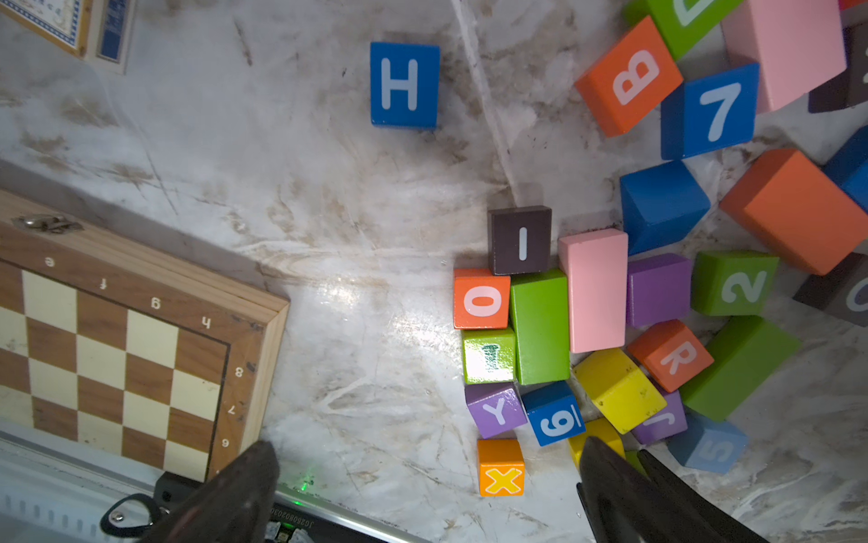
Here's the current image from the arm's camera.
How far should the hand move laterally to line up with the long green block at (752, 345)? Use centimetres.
Right: 17.7 centimetres
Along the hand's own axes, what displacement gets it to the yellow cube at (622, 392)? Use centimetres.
Right: 10.2 centimetres, down: 3.3 centimetres, forward: 5.6 centimetres
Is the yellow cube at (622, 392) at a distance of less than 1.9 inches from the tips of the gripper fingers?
Nope
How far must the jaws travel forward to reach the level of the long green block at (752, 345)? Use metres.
0.071 metres
